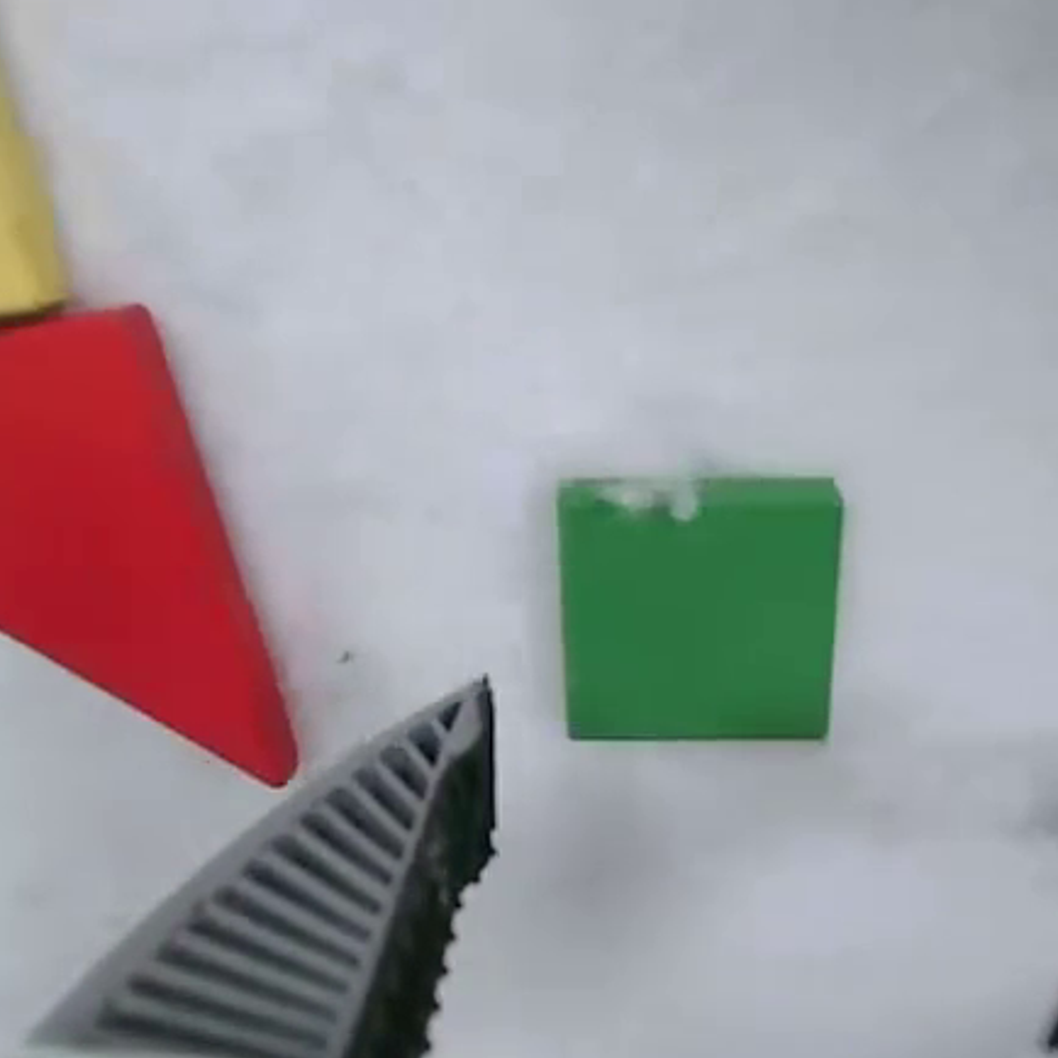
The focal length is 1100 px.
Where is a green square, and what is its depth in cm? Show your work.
Position in the image: (700, 608)
Edges: (561, 608), (837, 608)
Size in the image = 837 - 561 = 276 px
Real size ≈ 3.5 cm
Distance = focal length × real size / size in the image = 1100 × 3.5 / 276 = 13.9 cm
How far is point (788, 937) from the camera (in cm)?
17.0
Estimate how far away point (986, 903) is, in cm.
16.4
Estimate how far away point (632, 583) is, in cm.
14.0
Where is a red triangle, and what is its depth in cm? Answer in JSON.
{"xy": [52, 515], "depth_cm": 14.2}
